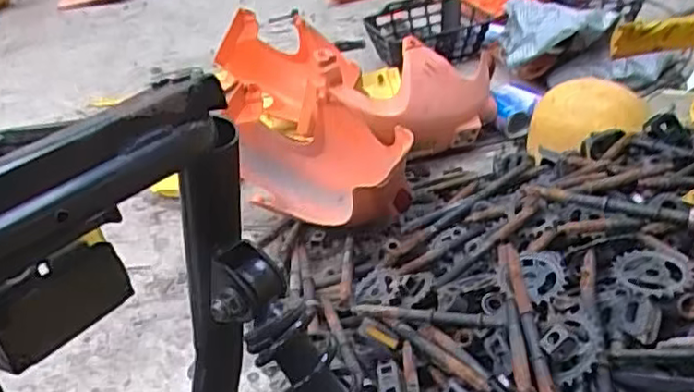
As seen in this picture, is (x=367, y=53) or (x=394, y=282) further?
(x=367, y=53)

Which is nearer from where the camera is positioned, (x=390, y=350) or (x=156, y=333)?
(x=390, y=350)

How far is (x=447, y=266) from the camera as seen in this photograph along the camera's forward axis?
1.017m

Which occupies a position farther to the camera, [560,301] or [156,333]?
[156,333]

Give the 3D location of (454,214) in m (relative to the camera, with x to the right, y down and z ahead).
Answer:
(0.172, 0.030, 1.102)

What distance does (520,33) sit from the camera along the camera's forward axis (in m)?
1.674

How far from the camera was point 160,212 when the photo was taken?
1382 mm

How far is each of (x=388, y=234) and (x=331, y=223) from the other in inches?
4.07

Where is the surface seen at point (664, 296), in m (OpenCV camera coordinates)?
(0.350, 0.110, 0.756)

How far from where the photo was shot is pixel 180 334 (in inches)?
41.45

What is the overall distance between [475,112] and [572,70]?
0.403 m

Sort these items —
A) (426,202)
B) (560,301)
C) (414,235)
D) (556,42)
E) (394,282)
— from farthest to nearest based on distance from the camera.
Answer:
(556,42)
(426,202)
(414,235)
(394,282)
(560,301)

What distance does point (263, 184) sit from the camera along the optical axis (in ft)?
4.570

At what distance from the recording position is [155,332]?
1.062 meters

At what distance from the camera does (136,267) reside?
3.957 ft

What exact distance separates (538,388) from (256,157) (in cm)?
79.1

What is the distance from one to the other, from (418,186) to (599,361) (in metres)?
0.588

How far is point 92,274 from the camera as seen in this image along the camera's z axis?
0.944 ft

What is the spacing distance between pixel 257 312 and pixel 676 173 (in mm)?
809

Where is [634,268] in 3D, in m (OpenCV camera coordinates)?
(0.339, 0.086, 0.811)

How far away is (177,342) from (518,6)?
125.3 centimetres

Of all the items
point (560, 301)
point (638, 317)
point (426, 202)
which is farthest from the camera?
point (426, 202)

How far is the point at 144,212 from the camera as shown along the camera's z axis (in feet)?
4.597
